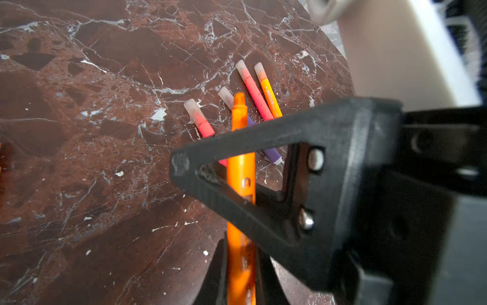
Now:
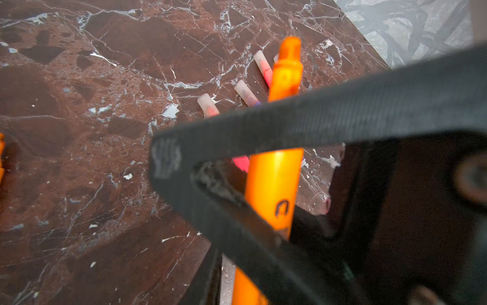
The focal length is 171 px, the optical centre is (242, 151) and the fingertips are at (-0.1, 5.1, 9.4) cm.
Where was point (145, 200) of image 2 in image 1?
[136, 194]
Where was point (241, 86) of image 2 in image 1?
[224, 92]
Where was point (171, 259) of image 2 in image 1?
[161, 246]
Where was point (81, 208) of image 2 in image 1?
[75, 203]
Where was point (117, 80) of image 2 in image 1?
[107, 85]
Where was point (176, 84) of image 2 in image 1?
[163, 89]
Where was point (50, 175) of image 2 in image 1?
[45, 173]
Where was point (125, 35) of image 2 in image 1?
[115, 44]
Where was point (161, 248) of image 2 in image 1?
[151, 237]
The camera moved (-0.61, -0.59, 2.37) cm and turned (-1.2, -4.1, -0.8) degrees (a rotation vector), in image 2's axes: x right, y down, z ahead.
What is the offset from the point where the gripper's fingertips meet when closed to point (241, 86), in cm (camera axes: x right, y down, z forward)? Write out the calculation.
Match in image 1: (224, 92)
Lens distortion: small
Corrected for the turn = (224, 92) rotated by (1.2, 4.1, 0.8) degrees = (237, 88)
Parallax in x = 237 - 241 = -4 px, too small to triangulate
Estimated depth ~ 23.1 cm
Right of the camera ~ -0.2 cm
Down from the camera ~ -8.3 cm
From the fingertips = (right, down, depth) - fingertips = (-0.2, -8.3, 23.1) - (-0.1, 5.1, 9.4) = (-0.1, -13.4, 13.7) cm
Between the fingers? no
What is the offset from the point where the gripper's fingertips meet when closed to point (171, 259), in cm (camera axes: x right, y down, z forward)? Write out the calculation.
Match in image 1: (161, 246)
Lens distortion: small
Corrected for the turn = (161, 246) rotated by (1.2, 4.1, 0.8) degrees = (175, 238)
Parallax in y = 238 - 259 = -21 px
Pixels from centre = 238 - 151 = 87 px
Depth = (focal length * move down - pixels from centre * move ahead) / parallax = (171 * (-0.59) - 87 * 2.37) / (-21) = (-100.89 - 206.19) / (-21) = -307.08 / (-21) = 14.6 cm
Right of the camera ~ -6.1 cm
Down from the camera ~ 8.6 cm
From the fingertips = (right, down, depth) - fingertips = (-6.1, 8.6, 14.6) - (-0.1, 5.1, 9.4) = (-6.0, 3.5, 5.2) cm
Between the fingers? no
